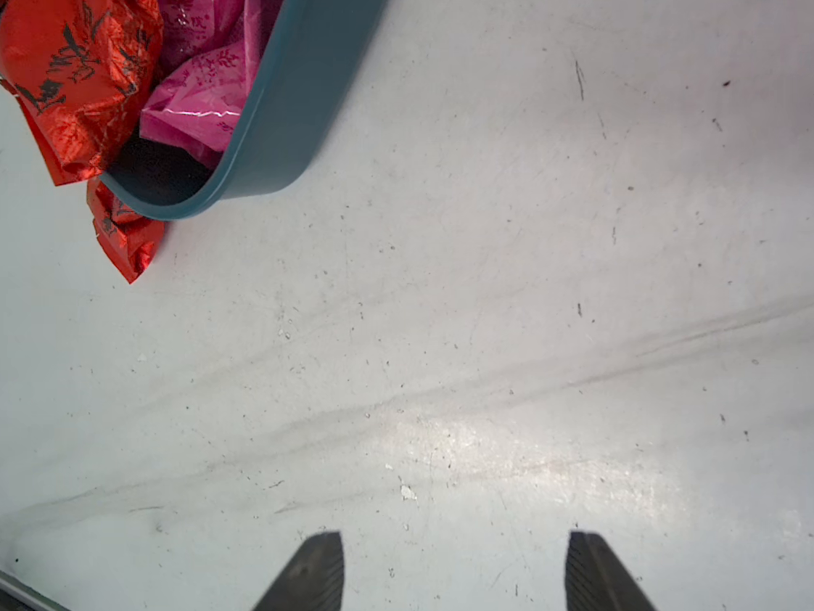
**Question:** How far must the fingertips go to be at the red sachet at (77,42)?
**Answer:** approx. 223 millimeters

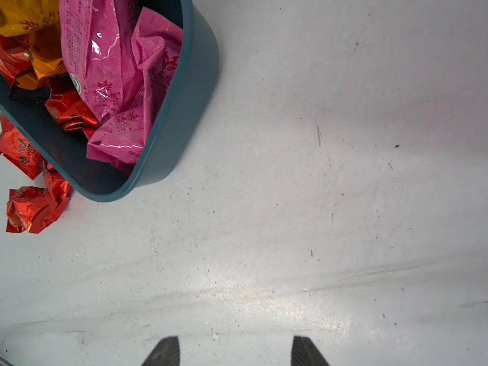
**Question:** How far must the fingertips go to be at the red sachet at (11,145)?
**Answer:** approx. 330 millimeters

